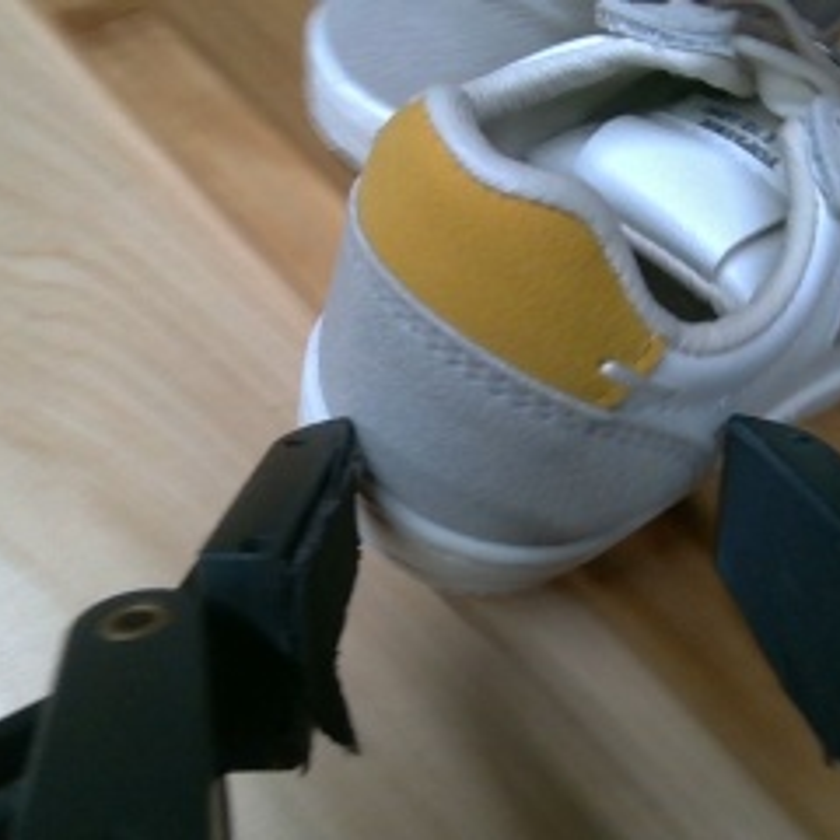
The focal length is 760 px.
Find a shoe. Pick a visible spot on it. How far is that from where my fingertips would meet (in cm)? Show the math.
Where the fingertips would meet: at (534, 463), depth ≈ 11.2 cm
Shoe: at (659, 236), depth ≈ 10.4 cm
Ahead = object depth − fingertip depth = 10.4 − 11.2 = -0.8 cm
Right of the fingertips ≈ 1.7 cm
Down from the fingertips ≈ -3.2 cm
Straight-line distance = √(ahead² + right² + down²) = √((-0.8)² + 1.7² + (-3.2)²) = 3.7 cm
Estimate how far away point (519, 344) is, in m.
0.081
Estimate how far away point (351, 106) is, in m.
0.161
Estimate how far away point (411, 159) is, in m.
0.082
